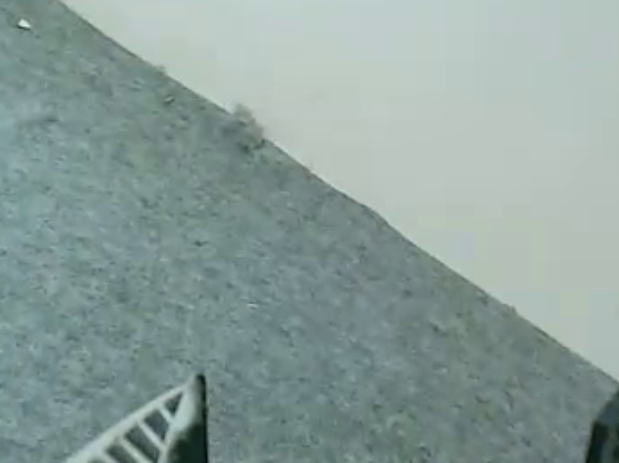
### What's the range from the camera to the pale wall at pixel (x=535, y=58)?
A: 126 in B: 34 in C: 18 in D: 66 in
C

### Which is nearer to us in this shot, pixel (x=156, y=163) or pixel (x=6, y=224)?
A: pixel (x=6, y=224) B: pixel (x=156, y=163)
A

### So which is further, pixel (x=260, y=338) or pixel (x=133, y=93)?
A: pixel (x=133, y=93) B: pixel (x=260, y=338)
A

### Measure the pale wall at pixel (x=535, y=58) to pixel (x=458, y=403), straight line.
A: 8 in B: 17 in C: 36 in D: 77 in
A

